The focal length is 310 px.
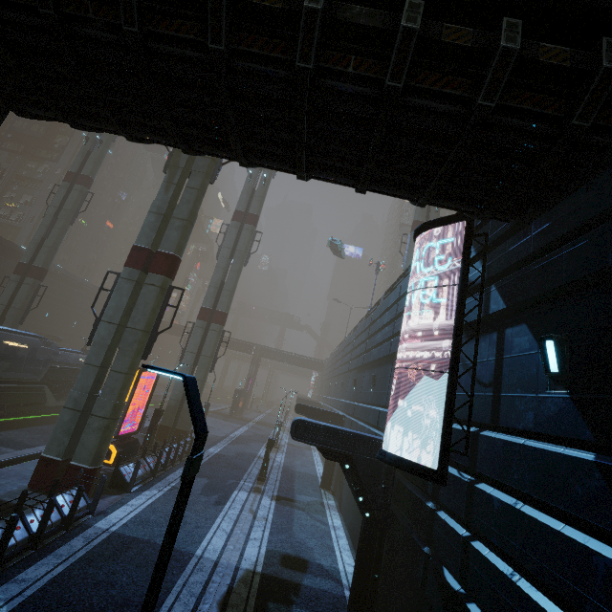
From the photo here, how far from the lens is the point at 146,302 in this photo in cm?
1323

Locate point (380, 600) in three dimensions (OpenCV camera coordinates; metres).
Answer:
(2.24, 8.88, 9.24)

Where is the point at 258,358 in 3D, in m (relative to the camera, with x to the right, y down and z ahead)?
(-8.92, 9.82, 57.66)

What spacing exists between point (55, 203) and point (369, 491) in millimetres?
32446

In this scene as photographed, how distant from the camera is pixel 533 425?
504 centimetres

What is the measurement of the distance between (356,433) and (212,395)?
243 feet

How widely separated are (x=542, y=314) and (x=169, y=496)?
15.6 meters

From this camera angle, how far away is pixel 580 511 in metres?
3.72

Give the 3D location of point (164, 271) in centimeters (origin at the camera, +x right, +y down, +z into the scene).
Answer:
(-627, -155, 1360)

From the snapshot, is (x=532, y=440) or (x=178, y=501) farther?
(x=532, y=440)

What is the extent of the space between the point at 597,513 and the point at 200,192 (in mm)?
16249

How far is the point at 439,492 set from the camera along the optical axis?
6.98 meters

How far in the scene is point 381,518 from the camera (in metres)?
9.48

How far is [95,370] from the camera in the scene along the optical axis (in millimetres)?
12477

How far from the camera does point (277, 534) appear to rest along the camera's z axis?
41.8 feet

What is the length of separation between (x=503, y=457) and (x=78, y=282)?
55972 millimetres

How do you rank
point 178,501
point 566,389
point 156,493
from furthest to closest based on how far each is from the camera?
point 156,493
point 566,389
point 178,501

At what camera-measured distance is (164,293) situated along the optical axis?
536 inches

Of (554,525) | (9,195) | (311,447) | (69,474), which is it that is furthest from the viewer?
(9,195)

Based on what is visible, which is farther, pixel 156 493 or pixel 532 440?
pixel 156 493

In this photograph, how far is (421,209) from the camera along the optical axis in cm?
2711

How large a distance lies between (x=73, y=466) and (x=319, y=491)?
14044mm
